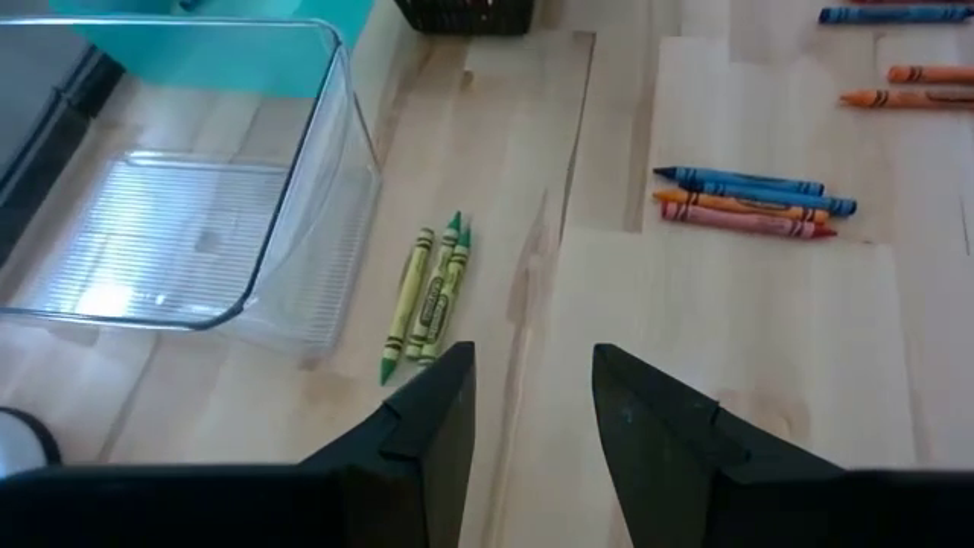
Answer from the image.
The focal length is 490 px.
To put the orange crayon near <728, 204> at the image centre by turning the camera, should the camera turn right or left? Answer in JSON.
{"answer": "right"}
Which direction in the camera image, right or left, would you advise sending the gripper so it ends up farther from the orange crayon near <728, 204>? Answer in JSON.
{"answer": "left"}
